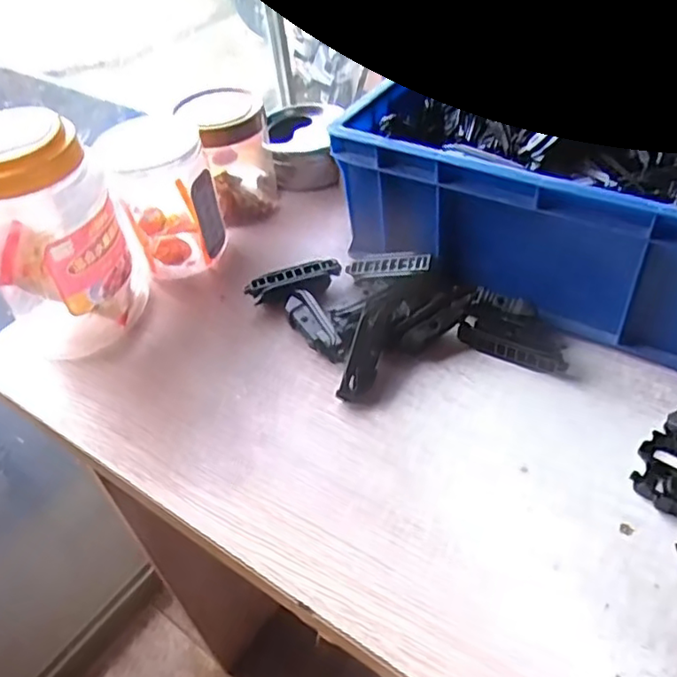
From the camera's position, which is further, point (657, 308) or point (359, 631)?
point (657, 308)

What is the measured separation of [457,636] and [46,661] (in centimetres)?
93.4

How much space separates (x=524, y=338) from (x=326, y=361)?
146 millimetres

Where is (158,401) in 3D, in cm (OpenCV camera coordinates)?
(-13.5, 4.7, 47.0)

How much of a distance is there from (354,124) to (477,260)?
0.143 meters

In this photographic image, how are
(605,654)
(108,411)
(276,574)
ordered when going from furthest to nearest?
(108,411), (276,574), (605,654)

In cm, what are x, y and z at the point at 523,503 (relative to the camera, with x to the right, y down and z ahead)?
(11.2, 10.1, 38.2)

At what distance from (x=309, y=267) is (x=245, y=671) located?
807mm

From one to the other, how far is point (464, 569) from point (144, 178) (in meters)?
0.372

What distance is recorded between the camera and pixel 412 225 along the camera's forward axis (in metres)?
0.494

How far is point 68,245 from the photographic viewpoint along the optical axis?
1.445 feet

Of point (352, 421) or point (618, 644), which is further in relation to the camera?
point (352, 421)

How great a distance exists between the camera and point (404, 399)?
446mm

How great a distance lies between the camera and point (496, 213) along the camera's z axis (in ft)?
1.467

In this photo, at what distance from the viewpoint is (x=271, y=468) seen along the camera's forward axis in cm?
41.8

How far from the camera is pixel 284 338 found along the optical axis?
497 millimetres

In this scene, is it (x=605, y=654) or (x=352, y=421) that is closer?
(x=605, y=654)

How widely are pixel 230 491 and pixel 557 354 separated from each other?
9.56 inches

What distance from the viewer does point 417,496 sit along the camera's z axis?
0.393 metres

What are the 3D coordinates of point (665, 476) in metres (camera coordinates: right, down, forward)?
(0.197, 0.083, 0.378)

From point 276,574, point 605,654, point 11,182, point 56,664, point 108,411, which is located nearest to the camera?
point 605,654

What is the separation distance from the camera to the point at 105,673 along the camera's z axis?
3.522ft

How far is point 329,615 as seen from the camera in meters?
0.345
